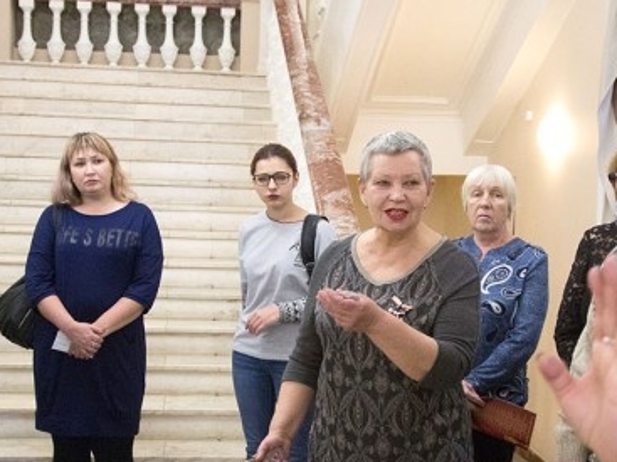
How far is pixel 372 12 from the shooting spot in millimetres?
6621

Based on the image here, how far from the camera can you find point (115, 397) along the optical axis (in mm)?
3656

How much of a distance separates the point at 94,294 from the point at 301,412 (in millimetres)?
1497

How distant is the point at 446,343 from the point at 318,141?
3073 millimetres

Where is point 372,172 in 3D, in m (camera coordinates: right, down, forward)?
(0.15, -0.13, 2.25)

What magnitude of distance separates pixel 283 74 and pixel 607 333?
615cm

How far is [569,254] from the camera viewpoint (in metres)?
6.14

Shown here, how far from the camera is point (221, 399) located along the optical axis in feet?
16.2

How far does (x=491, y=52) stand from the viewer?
7.01 metres

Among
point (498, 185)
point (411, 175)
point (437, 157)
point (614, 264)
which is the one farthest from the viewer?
point (437, 157)

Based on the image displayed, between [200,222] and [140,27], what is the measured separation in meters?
4.11

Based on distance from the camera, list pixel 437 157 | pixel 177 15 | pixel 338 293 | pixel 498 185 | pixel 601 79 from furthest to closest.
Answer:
pixel 177 15
pixel 437 157
pixel 601 79
pixel 498 185
pixel 338 293

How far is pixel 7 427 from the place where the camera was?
15.0ft

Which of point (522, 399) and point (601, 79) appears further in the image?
point (601, 79)

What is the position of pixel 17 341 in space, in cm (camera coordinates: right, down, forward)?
(-111, 43, 370)

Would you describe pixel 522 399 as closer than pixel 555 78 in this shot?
Yes

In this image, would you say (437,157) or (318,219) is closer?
(318,219)

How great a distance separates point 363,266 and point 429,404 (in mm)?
362

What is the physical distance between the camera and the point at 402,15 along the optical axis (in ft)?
22.3

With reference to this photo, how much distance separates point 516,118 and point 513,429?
15.1 ft

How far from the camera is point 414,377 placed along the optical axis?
203 cm

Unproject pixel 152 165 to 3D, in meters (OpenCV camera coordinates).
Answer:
(-1.10, -0.45, 6.88)

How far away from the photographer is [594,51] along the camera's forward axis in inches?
230
